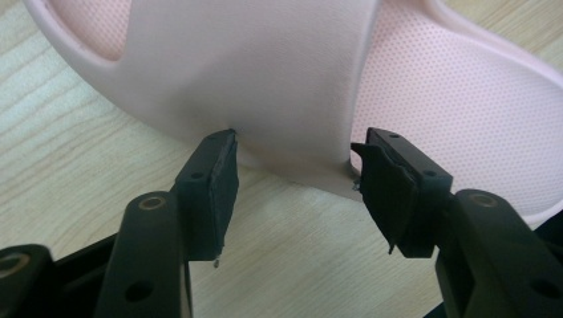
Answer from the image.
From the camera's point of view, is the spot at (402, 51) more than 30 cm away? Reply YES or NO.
NO
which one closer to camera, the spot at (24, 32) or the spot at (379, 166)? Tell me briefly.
The spot at (379, 166), by the look of it.
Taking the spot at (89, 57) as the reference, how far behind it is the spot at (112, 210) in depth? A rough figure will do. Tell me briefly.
Estimated 3 cm.
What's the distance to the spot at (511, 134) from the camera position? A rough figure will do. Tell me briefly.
Maybe 14 cm.
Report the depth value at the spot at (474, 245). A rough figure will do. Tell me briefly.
6 cm from the camera.
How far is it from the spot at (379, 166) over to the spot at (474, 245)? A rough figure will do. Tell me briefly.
Just about 4 cm.
